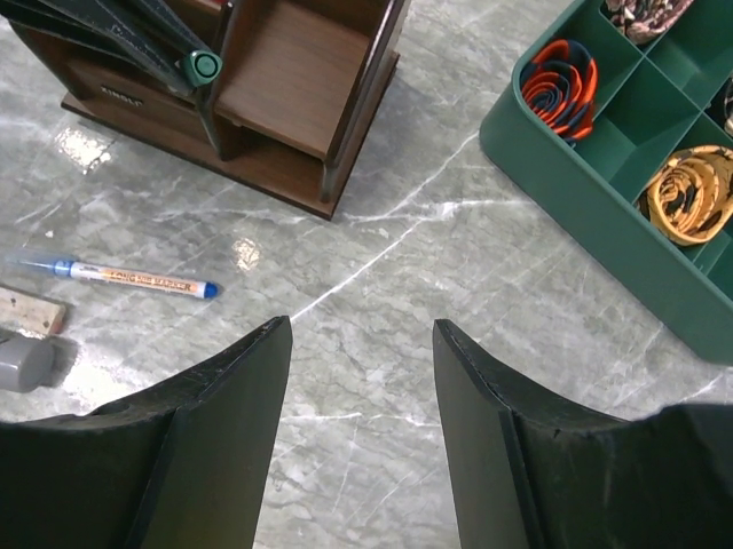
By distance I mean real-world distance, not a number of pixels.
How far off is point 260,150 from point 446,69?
17.2cm

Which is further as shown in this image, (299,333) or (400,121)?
(400,121)

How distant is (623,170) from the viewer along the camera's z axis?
37.3cm

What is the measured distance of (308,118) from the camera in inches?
10.00

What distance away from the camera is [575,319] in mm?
361

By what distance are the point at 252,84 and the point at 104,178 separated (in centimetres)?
14.3

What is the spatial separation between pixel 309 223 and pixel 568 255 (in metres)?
0.211

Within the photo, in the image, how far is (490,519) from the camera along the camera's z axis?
0.074 m

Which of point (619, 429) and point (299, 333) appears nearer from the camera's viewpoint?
point (619, 429)

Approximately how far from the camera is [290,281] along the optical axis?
0.326 metres

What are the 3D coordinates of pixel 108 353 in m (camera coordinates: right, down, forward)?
(-0.179, 0.055, 0.299)

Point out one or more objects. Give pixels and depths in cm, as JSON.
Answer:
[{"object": "organiser", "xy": [301, 80], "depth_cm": 25.7}]

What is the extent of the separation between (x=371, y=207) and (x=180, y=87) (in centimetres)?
17.2

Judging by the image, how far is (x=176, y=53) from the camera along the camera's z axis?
0.191 meters

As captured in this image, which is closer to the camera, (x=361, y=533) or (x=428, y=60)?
(x=361, y=533)

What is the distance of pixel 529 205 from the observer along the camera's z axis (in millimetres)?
368

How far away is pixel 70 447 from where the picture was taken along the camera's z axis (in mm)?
45

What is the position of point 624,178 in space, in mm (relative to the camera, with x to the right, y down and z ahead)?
(199, -74, 356)
